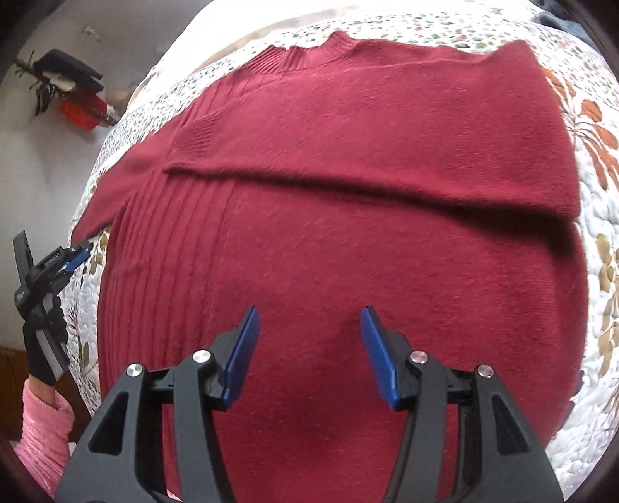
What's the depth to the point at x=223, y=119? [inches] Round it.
Looking through the camera, the point at x=223, y=119 is about 8 inches away.
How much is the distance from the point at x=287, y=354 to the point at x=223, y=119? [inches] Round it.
The point at x=287, y=354 and the point at x=223, y=119 are 9 inches apart.
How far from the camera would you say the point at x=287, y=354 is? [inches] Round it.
The distance between the lens and the point at x=287, y=354 is 5 inches.
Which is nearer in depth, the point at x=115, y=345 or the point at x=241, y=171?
Comparing how far the point at x=115, y=345 and the point at x=241, y=171 are from the camera, the nearer is the point at x=241, y=171.
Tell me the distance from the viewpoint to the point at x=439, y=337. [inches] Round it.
The point at x=439, y=337 has a depth from the camera of 4 inches.
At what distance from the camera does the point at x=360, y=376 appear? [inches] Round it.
Measured from the camera, the point at x=360, y=376 is 5 inches away.
